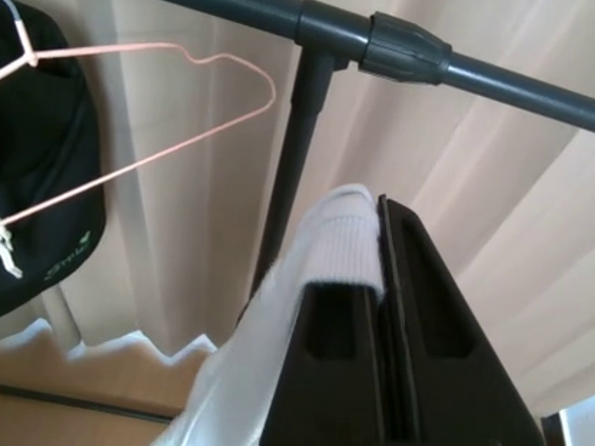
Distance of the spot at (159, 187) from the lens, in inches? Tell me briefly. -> From the viewpoint of this photo, the spot at (159, 187) is 31.5 in away.
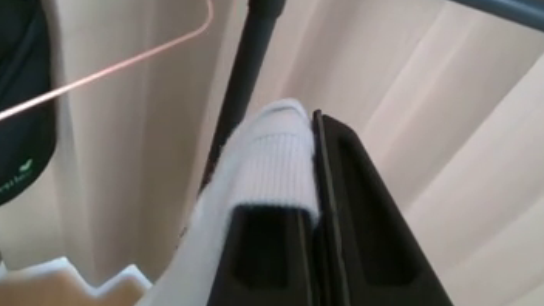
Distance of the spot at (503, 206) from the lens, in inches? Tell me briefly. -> From the viewpoint of this photo, the spot at (503, 206) is 33.9 in away.
